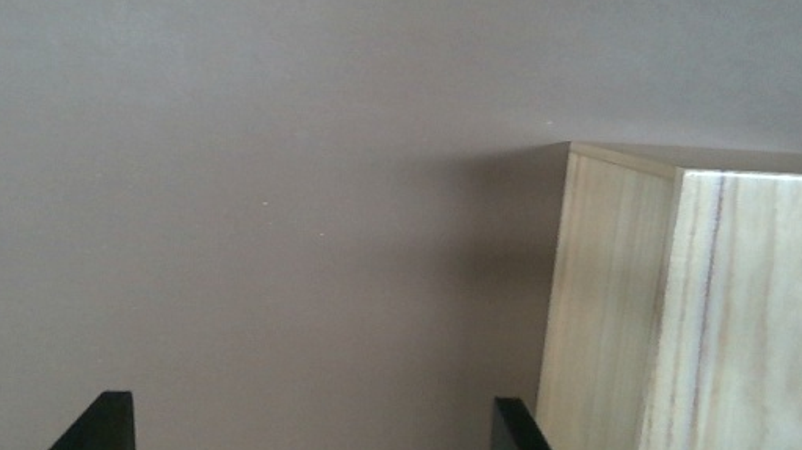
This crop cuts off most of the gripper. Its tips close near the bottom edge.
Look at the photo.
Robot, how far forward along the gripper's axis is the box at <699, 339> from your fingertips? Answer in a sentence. Along the gripper's pointing direction, the box at <699, 339> lies ahead of the fingertips by 26.8 centimetres.
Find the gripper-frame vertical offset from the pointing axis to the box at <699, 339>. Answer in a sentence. The gripper's vertical error to the box at <699, 339>, expressed in its own frame, is 6.0 centimetres down.
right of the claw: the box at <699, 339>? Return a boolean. True
